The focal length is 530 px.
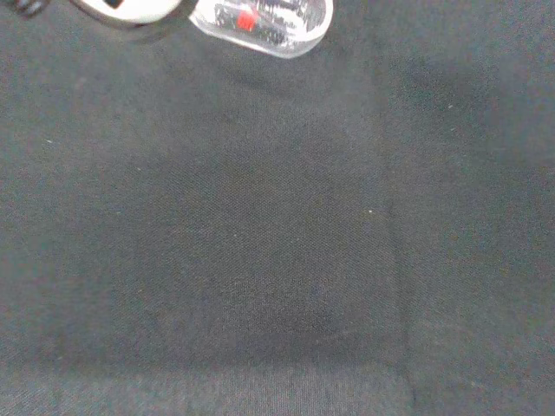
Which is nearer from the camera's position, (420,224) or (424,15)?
(420,224)

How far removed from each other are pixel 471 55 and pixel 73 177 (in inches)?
6.75

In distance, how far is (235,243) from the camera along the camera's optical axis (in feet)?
0.653

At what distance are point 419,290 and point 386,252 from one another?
1.9 cm

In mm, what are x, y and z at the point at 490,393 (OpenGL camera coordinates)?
(76, -67, -192)

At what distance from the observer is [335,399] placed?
7.36 inches

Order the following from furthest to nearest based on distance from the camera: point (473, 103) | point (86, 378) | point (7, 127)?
point (473, 103), point (7, 127), point (86, 378)

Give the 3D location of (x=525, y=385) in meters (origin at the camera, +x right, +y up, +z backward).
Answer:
(0.089, -0.064, -0.194)

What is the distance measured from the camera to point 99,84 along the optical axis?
0.211 metres

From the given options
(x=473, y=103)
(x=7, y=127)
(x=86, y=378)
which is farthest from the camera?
(x=473, y=103)

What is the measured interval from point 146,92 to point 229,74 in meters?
0.034

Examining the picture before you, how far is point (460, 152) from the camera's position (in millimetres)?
217

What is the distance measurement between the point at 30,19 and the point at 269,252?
0.442 feet

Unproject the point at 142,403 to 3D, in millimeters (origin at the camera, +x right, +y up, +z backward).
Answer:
(-47, -66, -181)

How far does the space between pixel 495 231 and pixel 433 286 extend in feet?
0.113

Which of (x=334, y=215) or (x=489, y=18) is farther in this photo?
(x=489, y=18)

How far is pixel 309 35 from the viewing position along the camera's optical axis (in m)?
0.224

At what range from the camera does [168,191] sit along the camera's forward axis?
20.2 cm

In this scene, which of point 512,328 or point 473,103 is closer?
point 512,328

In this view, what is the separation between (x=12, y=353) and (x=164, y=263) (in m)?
0.058

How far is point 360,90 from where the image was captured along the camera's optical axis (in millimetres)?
221

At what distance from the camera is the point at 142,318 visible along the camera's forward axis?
0.619 feet

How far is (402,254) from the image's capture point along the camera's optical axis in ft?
0.668
